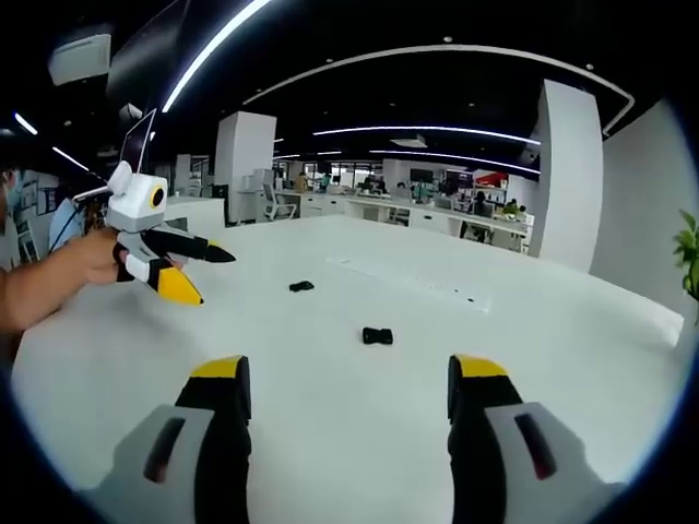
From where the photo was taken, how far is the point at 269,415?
122mm

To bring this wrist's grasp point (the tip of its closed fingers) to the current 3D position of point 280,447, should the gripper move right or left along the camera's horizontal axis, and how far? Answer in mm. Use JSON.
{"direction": "left", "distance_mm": 52}

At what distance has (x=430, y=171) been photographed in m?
4.29

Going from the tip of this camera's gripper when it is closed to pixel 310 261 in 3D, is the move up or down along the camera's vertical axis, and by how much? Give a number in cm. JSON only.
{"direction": "up", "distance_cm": 5.6}

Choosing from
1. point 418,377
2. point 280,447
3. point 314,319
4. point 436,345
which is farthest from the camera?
point 314,319

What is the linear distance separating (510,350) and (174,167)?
6.55 m

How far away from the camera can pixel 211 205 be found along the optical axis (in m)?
1.75

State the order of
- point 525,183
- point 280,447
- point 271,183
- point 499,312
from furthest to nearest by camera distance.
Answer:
1. point 525,183
2. point 271,183
3. point 499,312
4. point 280,447

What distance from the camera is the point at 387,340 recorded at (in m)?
0.21

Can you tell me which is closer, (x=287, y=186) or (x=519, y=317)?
(x=519, y=317)

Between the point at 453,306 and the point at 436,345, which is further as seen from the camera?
the point at 453,306

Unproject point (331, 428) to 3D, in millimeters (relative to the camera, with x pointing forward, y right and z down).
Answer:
(119, -11, 106)

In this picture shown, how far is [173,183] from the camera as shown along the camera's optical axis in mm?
4290

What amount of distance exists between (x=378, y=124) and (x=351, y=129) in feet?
2.00

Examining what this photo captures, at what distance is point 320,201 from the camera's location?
9.391 ft

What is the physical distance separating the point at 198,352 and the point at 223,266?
8.94 inches

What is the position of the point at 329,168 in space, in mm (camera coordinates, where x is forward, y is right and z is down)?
(4824, -424, -2068)

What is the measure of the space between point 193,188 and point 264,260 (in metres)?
5.86

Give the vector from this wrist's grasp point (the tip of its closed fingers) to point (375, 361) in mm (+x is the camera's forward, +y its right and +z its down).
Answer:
(58, 12, 31)

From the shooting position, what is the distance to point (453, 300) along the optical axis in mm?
304

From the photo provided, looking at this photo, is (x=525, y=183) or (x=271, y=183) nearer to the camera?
(x=271, y=183)

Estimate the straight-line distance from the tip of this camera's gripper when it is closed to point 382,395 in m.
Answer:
0.05

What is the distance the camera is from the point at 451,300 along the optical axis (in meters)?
0.30

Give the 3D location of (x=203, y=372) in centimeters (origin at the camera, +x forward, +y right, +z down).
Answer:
(7.9, -6.4, 5.0)

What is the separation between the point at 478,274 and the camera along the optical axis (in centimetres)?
42.1

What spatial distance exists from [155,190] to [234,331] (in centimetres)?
19.2

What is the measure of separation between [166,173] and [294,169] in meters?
3.39
